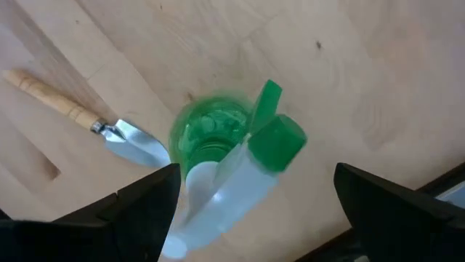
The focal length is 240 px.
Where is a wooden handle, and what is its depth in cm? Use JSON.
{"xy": [19, 79], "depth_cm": 23.0}
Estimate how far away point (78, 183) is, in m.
0.270
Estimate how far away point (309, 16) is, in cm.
22.6
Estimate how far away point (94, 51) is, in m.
0.232
